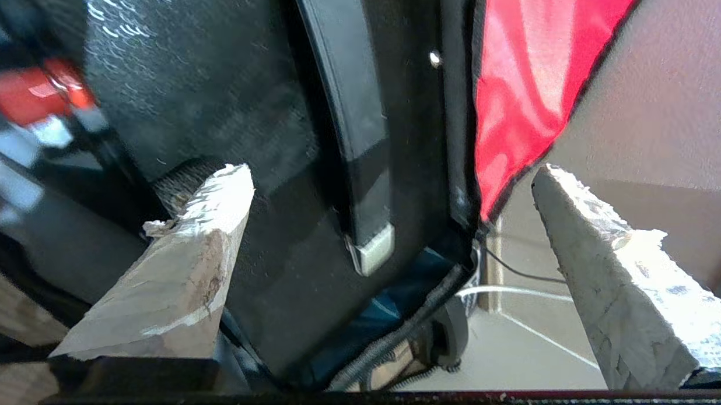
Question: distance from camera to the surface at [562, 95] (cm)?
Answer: ~31.4 centimeters.

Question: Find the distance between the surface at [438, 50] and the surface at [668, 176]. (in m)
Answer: ~0.297 meters.

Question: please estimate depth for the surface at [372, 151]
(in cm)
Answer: ~19.3 centimeters.

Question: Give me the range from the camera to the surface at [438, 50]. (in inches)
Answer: ~8.6 inches.

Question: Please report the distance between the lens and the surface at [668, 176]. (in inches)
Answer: ~14.1 inches.

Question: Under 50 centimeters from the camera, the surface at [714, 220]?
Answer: Yes.

